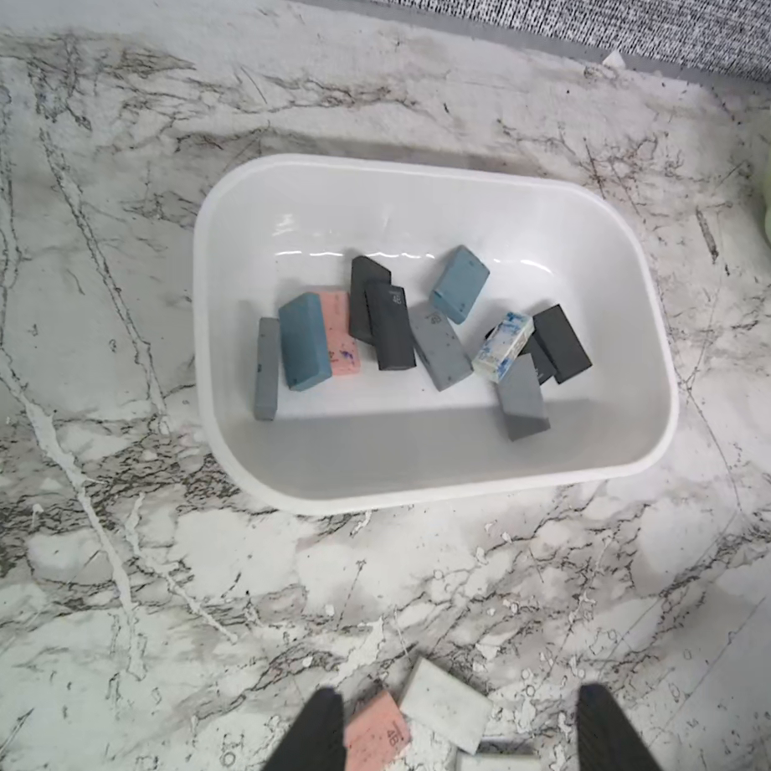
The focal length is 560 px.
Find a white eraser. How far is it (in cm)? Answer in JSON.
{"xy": [442, 702], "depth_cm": 27.3}
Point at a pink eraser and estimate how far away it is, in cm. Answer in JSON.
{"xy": [336, 301], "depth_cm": 30.9}
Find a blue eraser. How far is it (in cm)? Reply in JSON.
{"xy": [464, 276], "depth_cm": 33.5}
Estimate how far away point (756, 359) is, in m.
0.421
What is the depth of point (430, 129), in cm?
37.6
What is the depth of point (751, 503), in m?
0.382
